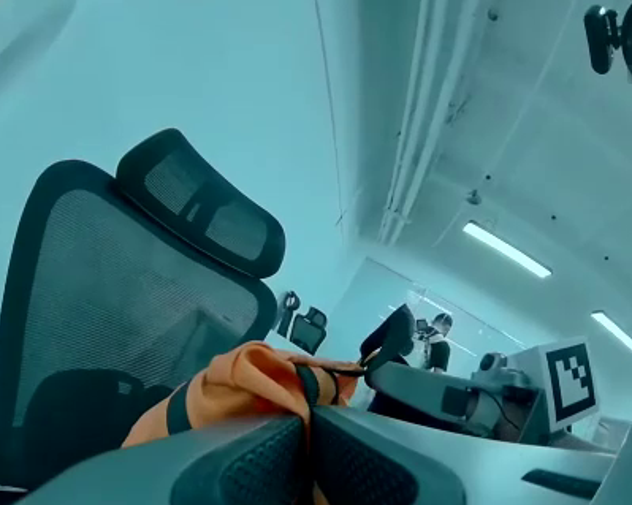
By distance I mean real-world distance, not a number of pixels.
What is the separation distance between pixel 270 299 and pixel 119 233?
36.3 centimetres

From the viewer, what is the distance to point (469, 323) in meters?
3.310

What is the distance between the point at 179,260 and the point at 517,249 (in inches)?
132.53

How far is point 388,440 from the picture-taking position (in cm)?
6.3

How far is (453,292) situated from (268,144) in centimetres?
354.5

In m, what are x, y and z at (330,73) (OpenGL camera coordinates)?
(0.090, 1.067, -1.292)

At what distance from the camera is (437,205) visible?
3566 millimetres

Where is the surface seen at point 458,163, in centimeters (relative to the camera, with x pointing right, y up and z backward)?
(201.1, 130.7, -313.0)

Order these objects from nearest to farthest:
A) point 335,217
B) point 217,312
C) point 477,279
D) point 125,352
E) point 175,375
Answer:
point 125,352, point 175,375, point 217,312, point 335,217, point 477,279

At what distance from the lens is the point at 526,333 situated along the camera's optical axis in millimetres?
3062

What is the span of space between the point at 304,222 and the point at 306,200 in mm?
203

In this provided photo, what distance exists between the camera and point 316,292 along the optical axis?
300.6 cm

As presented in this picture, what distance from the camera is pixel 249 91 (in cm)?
87.8

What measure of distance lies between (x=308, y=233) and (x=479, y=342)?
10.612 ft

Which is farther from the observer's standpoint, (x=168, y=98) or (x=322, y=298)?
(x=322, y=298)

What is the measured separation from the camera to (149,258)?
359 mm

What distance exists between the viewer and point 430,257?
3.729 metres

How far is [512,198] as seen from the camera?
294.4cm

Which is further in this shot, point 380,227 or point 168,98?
point 380,227

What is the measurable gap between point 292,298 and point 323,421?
7.305ft

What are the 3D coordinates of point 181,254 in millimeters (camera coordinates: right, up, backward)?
(-247, 2, -407)

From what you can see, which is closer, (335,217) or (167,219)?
(167,219)

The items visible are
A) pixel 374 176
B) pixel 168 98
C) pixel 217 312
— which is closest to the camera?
pixel 217 312
